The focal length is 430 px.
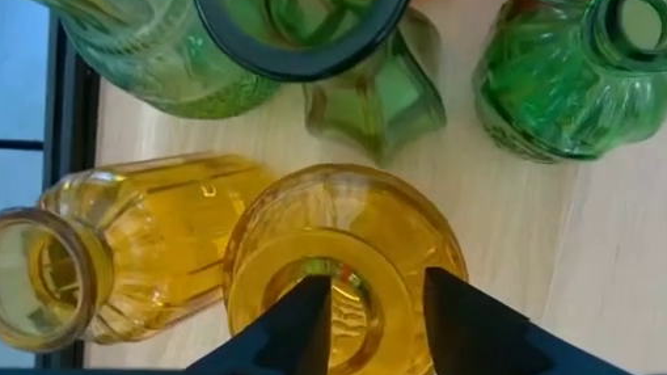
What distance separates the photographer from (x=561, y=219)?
178mm

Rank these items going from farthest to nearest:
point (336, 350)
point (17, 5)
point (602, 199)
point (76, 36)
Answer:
point (17, 5) → point (602, 199) → point (76, 36) → point (336, 350)

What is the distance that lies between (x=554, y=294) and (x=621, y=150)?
0.264ft

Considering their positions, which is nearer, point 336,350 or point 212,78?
point 336,350

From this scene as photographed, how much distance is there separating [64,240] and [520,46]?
13.9 centimetres

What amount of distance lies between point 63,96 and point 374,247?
0.781ft

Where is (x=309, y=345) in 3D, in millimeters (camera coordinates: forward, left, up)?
(67, 4, -26)

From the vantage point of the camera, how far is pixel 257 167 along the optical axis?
0.647 feet

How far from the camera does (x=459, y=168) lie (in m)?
0.18

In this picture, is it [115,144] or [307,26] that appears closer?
[307,26]

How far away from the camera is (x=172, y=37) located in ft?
0.39

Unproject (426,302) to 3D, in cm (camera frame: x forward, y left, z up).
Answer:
(10.1, -2.3, -2.8)

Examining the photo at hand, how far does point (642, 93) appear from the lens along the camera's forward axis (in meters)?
0.12

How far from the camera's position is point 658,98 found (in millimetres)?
121

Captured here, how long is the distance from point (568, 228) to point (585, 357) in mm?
177

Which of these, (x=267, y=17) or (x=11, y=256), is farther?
(x=11, y=256)

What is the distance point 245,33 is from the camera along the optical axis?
0.233ft

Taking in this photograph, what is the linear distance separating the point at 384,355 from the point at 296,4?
7.8 cm

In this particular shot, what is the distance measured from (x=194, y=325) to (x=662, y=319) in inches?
9.45

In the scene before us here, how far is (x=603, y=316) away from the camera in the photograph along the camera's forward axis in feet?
0.71

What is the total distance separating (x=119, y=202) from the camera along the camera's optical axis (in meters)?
0.12

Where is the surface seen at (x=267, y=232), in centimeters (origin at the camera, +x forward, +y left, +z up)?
(10.8, 1.7, -1.2)

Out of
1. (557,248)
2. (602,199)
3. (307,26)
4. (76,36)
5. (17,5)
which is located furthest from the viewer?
(17,5)
